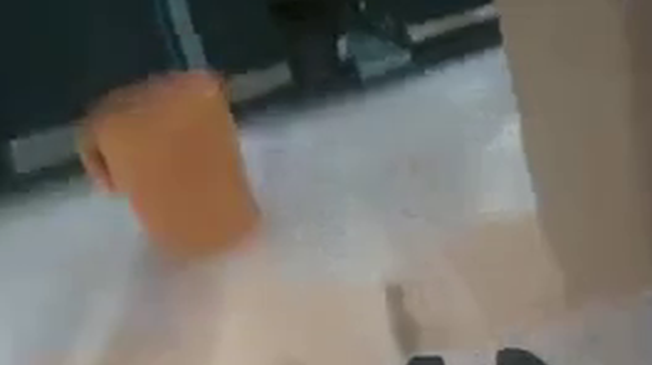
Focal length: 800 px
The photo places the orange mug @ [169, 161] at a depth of 50.4 centimeters.
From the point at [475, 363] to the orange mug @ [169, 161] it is 24.3 centimeters.
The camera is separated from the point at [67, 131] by 77.3 centimeters.
